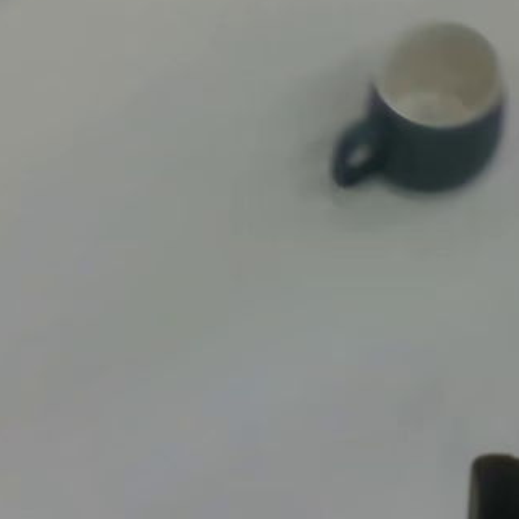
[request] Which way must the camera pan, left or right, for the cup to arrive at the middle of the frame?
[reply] right
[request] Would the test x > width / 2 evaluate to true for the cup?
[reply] yes
